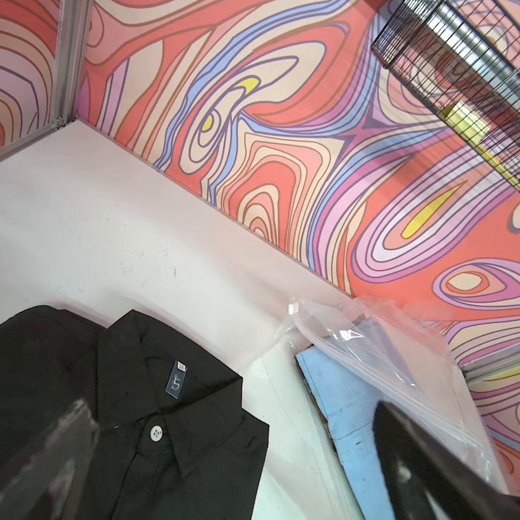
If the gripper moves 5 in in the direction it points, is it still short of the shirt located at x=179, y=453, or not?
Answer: no
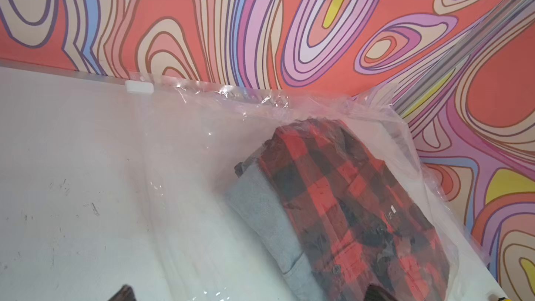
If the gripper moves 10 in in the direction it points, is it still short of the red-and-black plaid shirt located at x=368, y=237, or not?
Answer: no
